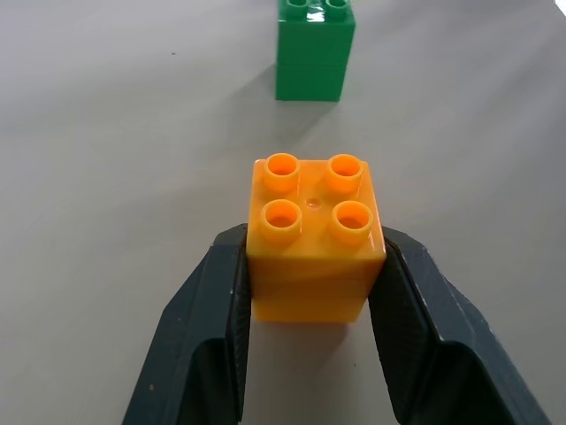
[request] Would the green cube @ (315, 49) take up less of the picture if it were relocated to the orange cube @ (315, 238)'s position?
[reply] No
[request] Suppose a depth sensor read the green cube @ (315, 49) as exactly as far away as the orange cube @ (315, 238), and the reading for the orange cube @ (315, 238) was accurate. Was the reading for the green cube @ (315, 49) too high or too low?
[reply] Too low
